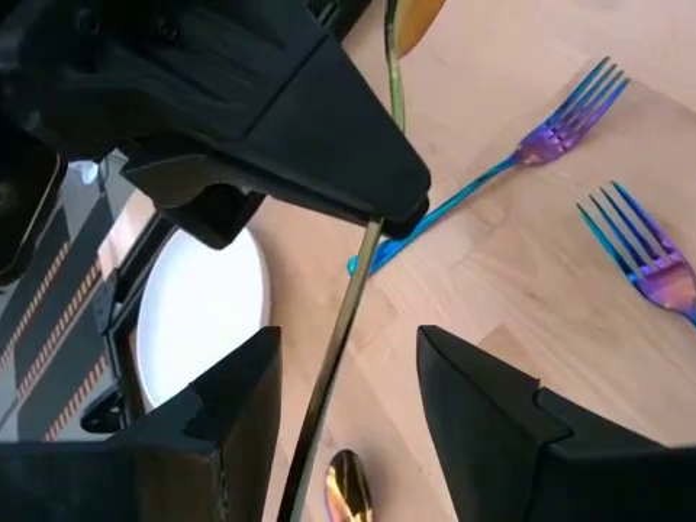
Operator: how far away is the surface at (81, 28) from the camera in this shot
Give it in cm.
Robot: The surface at (81, 28) sits about 8.7 centimeters away.
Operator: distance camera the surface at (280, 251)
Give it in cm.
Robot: 40.7 centimeters from the camera.
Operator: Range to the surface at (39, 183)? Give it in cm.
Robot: Looks like 13.2 centimeters.
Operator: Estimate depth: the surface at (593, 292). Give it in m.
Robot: The depth is 0.248 meters.
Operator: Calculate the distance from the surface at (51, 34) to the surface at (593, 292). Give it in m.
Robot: Looks like 0.251 meters.
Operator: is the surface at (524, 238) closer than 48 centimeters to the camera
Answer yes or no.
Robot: Yes
